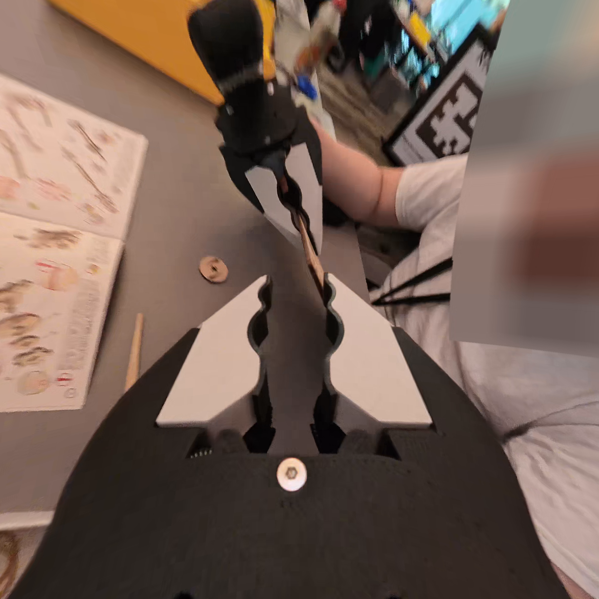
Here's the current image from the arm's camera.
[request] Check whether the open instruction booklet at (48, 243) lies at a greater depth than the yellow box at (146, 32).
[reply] nope
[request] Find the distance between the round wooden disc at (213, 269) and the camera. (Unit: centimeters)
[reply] approximately 28.3 cm
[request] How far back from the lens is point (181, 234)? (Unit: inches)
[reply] approximately 11.1 in
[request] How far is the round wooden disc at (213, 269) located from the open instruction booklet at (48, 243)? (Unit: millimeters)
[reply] approximately 132 mm
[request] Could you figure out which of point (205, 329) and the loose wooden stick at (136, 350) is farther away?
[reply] the loose wooden stick at (136, 350)
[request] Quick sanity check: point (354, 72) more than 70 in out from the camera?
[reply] yep
